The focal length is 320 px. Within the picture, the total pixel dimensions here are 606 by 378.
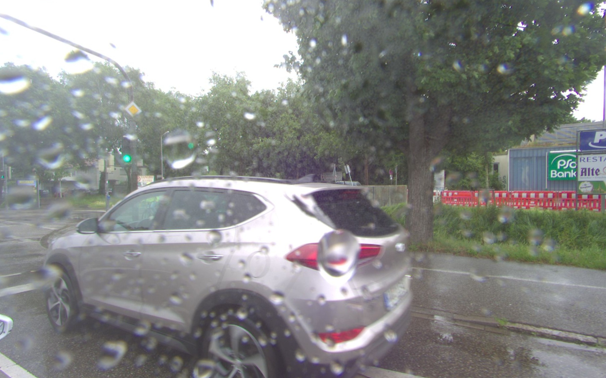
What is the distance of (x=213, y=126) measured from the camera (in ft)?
188

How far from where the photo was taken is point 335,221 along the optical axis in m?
2.12

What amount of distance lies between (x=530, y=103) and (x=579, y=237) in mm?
6684

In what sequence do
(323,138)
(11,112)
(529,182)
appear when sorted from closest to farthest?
(529,182) → (11,112) → (323,138)

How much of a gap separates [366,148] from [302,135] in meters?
35.1

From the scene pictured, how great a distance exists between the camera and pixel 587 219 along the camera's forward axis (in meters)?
11.2

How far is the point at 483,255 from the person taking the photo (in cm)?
688

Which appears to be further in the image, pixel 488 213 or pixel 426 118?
pixel 488 213

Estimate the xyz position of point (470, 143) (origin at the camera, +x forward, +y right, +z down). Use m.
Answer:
(7.38, 3.78, -0.98)

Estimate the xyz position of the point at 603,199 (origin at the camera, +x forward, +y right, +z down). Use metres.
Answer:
(12.89, 11.82, 0.40)

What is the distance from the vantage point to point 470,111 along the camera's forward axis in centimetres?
723

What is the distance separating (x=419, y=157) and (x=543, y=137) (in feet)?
9.31

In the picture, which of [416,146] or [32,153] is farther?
[32,153]

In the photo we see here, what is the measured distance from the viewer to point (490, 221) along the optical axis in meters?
12.5

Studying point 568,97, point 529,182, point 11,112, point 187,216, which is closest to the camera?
point 187,216

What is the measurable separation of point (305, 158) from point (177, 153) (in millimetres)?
21469

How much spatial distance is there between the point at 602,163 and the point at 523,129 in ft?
27.6

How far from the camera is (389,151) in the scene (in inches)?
343

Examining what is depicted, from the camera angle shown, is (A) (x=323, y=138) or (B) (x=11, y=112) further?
(A) (x=323, y=138)

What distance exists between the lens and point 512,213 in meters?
12.5

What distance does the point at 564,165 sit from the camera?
24515 mm

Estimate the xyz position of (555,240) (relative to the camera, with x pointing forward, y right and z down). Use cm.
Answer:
(1101, 852, 167)

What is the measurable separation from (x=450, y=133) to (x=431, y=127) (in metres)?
0.46
